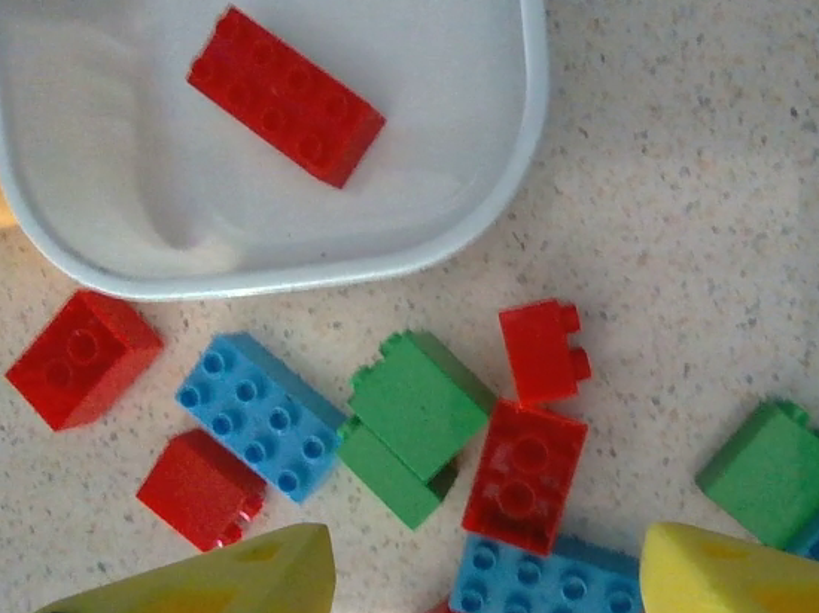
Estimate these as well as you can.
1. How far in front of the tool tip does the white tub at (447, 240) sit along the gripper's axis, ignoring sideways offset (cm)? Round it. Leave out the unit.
8
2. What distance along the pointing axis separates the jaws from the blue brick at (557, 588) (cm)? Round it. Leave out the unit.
7
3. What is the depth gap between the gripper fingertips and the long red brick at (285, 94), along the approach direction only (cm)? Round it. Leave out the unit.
15
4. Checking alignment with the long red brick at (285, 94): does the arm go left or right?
left
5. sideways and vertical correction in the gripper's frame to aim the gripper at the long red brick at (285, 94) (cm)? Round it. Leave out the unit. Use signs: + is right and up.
-7, 6
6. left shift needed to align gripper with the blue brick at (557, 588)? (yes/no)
no
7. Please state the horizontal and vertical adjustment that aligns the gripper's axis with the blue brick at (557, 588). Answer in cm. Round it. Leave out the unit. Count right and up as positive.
3, -9
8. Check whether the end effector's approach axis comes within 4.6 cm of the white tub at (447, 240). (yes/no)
yes
